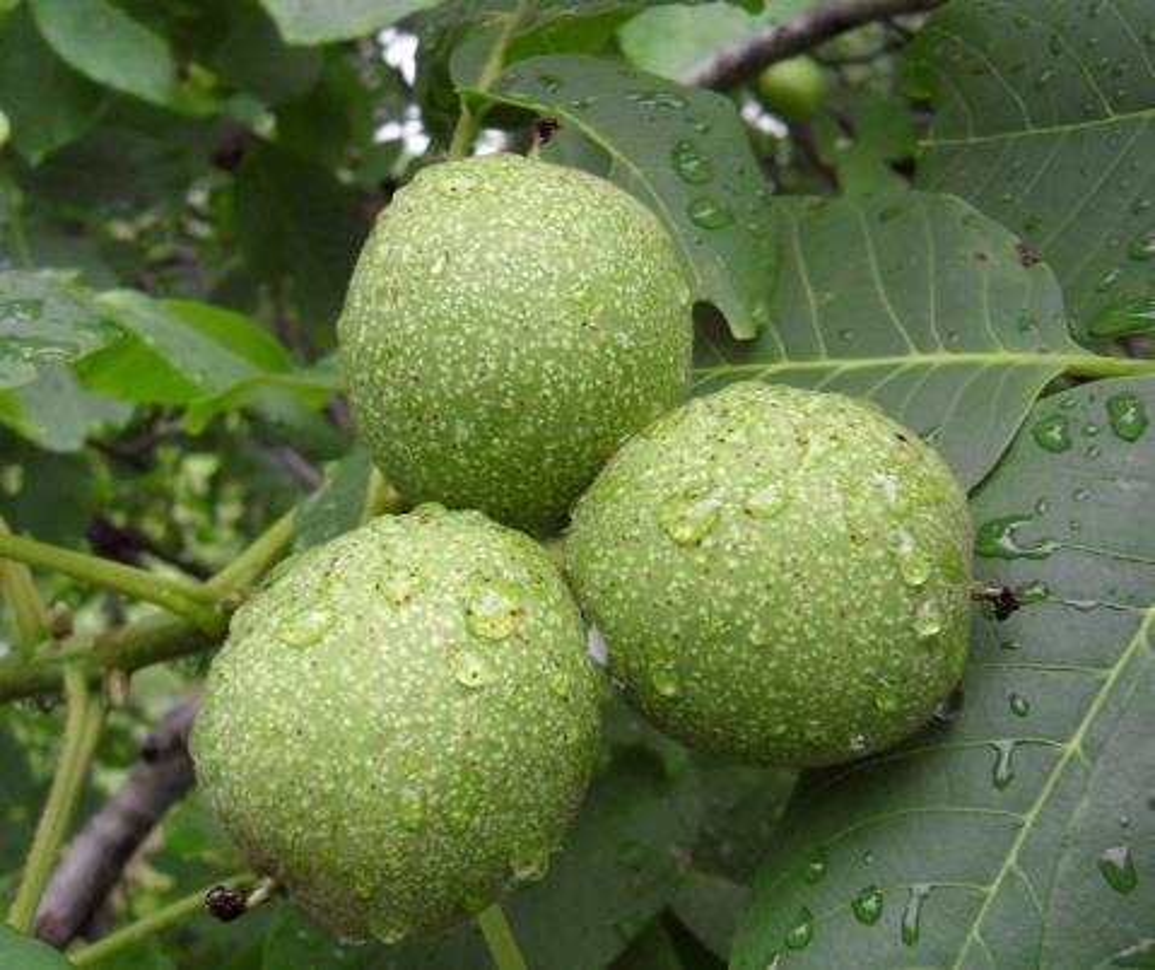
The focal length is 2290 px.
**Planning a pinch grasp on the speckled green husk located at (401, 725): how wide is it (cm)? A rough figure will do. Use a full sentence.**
Width-wise, the speckled green husk located at (401, 725) comes in at 4 centimeters.

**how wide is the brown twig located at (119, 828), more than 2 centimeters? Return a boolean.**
false

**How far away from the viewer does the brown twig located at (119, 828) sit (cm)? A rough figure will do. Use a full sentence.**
In this image, the depth of the brown twig located at (119, 828) is roughly 39 centimeters.

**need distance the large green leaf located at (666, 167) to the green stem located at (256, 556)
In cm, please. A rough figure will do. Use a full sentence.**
The 3D distance between the large green leaf located at (666, 167) and the green stem located at (256, 556) comes to 7 centimeters.

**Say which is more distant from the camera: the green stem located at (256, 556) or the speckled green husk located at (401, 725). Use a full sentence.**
Out of the green stem located at (256, 556) and the speckled green husk located at (401, 725), the one further from the camera is the green stem.

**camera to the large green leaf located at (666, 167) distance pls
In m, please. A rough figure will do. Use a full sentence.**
From where the picture was taken, the large green leaf located at (666, 167) is about 0.29 meters away.

